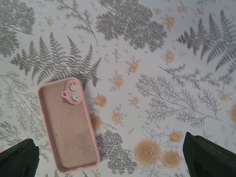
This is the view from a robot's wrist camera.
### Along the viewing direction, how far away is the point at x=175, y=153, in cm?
26.5 cm.

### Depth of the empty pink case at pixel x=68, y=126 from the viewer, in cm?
26.1 cm.

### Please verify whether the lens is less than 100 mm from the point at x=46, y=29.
No.

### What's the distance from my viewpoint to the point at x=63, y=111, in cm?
26.2 cm.

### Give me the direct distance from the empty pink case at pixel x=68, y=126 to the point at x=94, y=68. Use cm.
10.5 cm.

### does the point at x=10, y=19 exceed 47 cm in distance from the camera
No.

